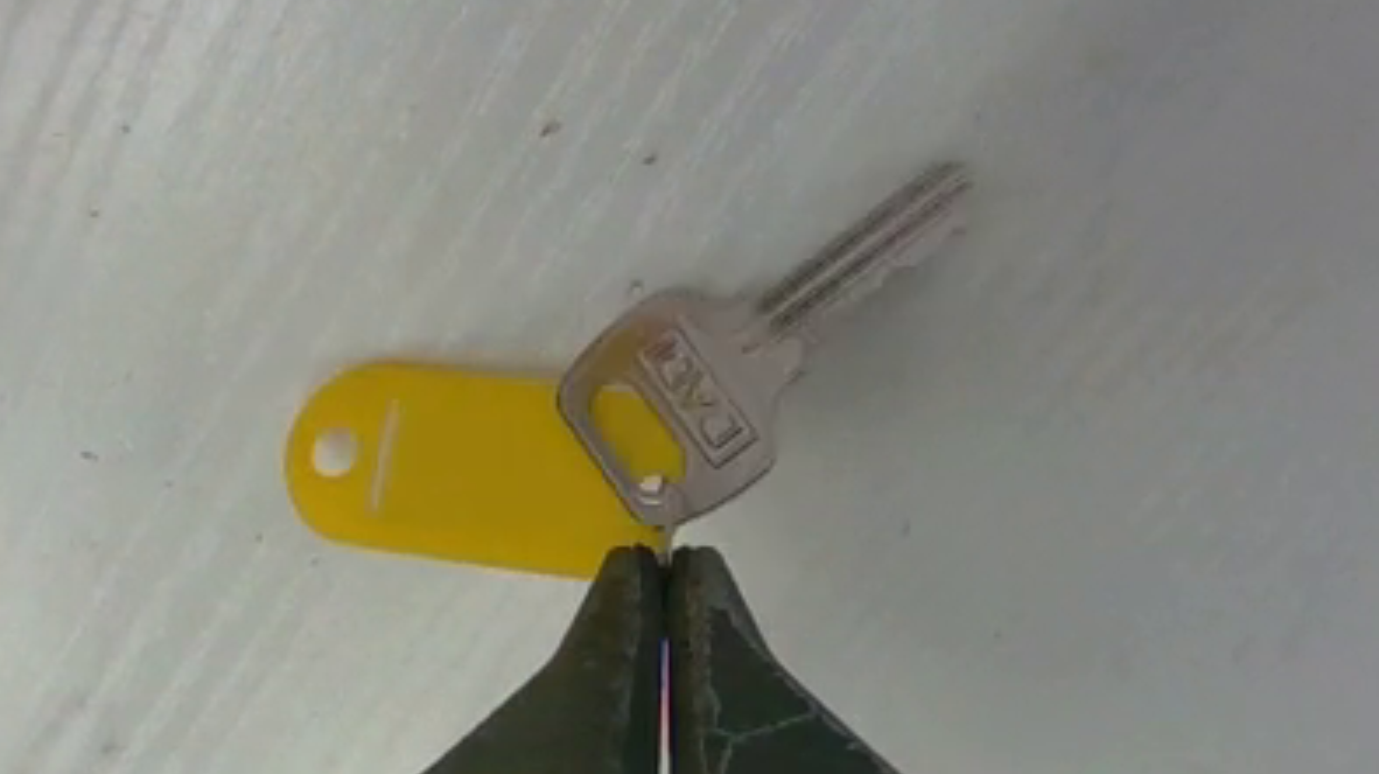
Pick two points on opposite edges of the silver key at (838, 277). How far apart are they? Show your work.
True size ~ 5.3 cm
Endpoints: (601, 468), (967, 175)
Apparent size = sqrt((967 - 601)**2 + (468 - 175)**2) = 469 px
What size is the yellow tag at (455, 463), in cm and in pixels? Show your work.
True size ~ 4.0 cm
Endpoints: (287, 439), (606, 485)
Apparent size = sqrt((606 - 287)**2 + (485 - 439)**2) = 322 px
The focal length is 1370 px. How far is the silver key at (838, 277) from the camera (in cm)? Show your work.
Depth = focal length * true size / apparent size = 1370 * 5.3 / 469 = 15.5 cm
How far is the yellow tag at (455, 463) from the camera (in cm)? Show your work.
Depth = focal length * true size / apparent size = 1370 * 4.0 / 322 = 17.0 cm
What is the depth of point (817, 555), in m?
0.174
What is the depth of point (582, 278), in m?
0.159
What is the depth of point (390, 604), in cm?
17.8
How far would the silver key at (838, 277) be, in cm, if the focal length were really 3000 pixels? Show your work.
Depth = focal length * true size / apparent size = 3000 * 5.3 / 469 = 33.9 cm
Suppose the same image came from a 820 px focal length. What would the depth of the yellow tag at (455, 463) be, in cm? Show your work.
Depth = focal length * true size / apparent size = 820 * 4.0 / 322 = 10.2 cm
